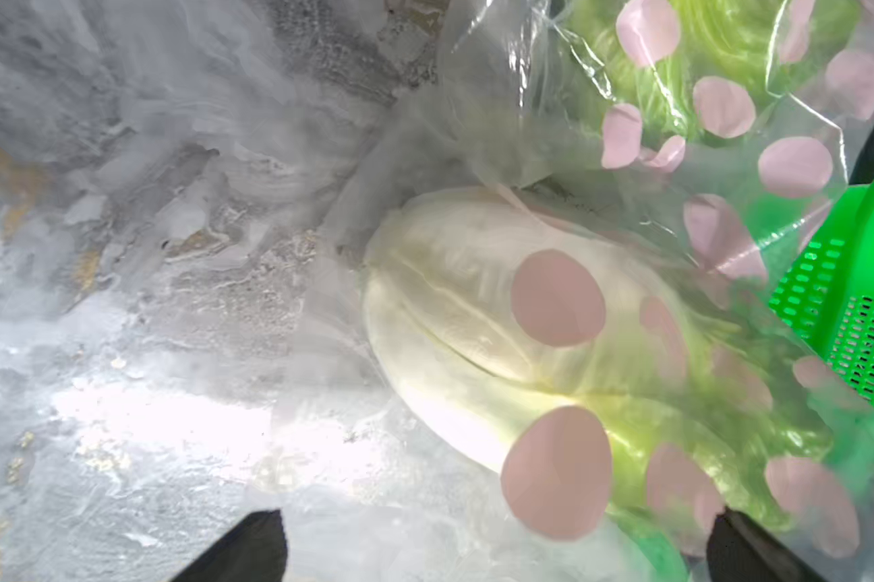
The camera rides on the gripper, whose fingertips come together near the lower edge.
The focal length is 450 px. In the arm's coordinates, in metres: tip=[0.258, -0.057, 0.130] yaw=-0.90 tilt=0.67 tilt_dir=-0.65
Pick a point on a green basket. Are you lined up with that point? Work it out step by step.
Green basket: pixel (822, 304)
Where the gripper would land if it went straight down: (322, 338)
Gap right in the picture ≈ 0.285 m
Gap up in the picture ≈ -0.026 m (as if seen from straight overhead; perspective puts the point's pixel above the landing spot)
Picture right, in the arm's axes = (cos(yaw), sin(yaw)) = (cos(-0.90), sin(-0.90)) = (0.622, -0.783)
Picture up, in the arm's axes = (-sin(yaw), cos(yaw)) = (0.783, 0.622)
Move = gap right × picture right + gap up × picture up = 0.285 × (0.622, -0.783) + (-0.026) × (0.783, 0.622) = (0.157, -0.239) m
Target = tip + move = (0.258, -0.057) + (0.157, -0.239) = (0.415, -0.296) m
Length of the move = √(0.157² + (-0.239)²) = 0.286 m
Lined up (within 0.02 m)? 0.286 ≥ 0.02, so no
